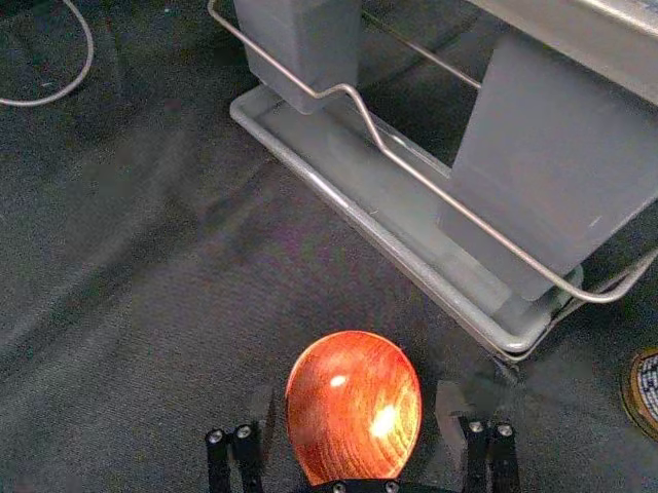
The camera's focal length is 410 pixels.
(1) Let me know the depth of the wooden spoon at (x=350, y=453). Give it in millimetres. Format: JSON
Solution: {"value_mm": 176}
(2) Which would the camera see as farther away: pixel (x=476, y=188) or pixel (x=326, y=230)? Format: JSON
Solution: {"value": "pixel (x=326, y=230)"}
(3) Can you tell me whether pixel (x=121, y=210) or pixel (x=94, y=438) is closer to the camera? Format: JSON
Solution: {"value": "pixel (x=94, y=438)"}
(4) Which is further into the scene, pixel (x=629, y=457) or pixel (x=618, y=111)? Format: JSON
Solution: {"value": "pixel (x=629, y=457)"}
(5) What's the distance from my viewpoint to pixel (x=217, y=174) (millimetres)? Format: JSON
Solution: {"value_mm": 266}
